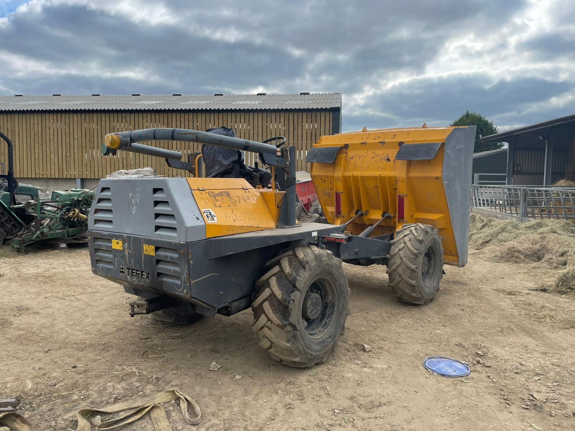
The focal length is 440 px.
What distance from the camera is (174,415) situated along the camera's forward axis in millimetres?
2975

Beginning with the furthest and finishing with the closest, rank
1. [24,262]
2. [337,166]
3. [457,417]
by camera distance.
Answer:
[24,262], [337,166], [457,417]

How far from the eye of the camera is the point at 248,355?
3.98 metres

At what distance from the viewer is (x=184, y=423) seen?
290 cm

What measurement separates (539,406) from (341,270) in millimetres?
1822

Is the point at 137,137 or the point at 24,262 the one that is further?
the point at 24,262

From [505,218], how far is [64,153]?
16.2 meters

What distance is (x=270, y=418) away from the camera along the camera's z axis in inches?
118

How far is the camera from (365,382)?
351 cm

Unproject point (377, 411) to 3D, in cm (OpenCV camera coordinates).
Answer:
(63, 138, 307)

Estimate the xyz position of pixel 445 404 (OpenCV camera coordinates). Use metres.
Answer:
(1.15, 1.37, 3.16)

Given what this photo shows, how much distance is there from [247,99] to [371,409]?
17808 mm

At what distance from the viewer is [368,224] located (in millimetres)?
6766

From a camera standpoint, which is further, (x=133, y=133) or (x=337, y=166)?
(x=337, y=166)

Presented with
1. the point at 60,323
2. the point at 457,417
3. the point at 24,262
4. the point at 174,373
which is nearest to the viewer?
the point at 457,417

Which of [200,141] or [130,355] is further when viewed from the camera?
[130,355]

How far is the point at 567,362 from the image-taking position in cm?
388

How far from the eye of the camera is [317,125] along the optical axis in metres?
16.3

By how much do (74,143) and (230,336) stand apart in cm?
1591

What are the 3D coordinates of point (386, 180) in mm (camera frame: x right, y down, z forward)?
(1375, -495, 6078)

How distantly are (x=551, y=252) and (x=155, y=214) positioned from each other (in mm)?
7430

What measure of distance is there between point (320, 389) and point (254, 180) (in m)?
2.21

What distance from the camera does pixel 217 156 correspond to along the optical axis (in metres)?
4.22
